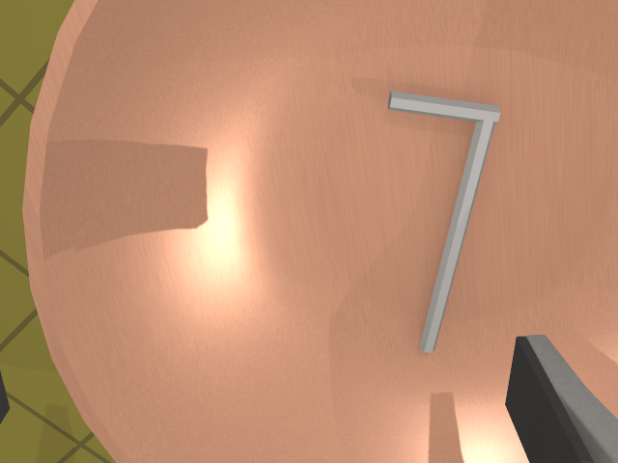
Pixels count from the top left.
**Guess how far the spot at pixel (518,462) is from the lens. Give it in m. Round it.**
0.18 m, roughly.

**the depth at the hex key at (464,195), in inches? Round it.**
About 6 in.

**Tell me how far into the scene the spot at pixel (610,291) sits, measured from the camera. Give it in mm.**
Close to 178 mm.

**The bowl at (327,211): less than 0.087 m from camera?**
No

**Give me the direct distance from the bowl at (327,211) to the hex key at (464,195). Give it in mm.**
Straight line: 36 mm.

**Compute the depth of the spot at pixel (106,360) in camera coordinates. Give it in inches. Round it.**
That's 6 in.

